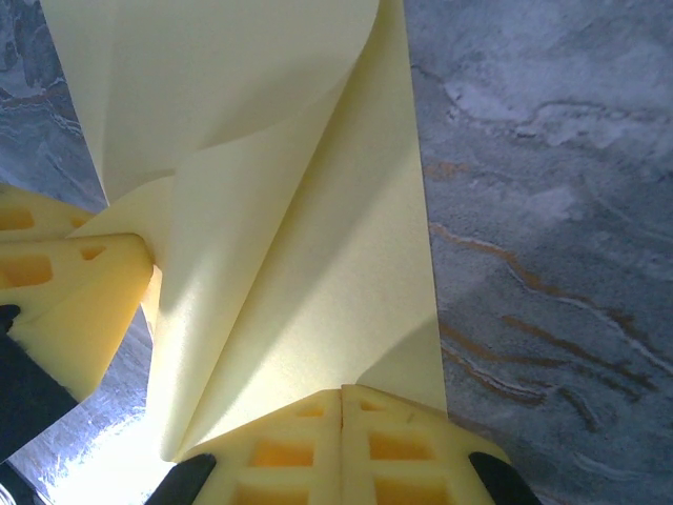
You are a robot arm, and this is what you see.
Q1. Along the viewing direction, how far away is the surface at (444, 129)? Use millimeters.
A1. Somewhere near 65 millimeters.

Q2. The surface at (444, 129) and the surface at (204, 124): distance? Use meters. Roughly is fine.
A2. My estimate is 0.05 meters.

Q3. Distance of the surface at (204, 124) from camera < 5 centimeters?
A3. No

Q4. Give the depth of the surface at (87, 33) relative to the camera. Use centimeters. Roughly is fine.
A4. I'd estimate 10 centimeters.

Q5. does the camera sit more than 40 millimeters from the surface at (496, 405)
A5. Yes

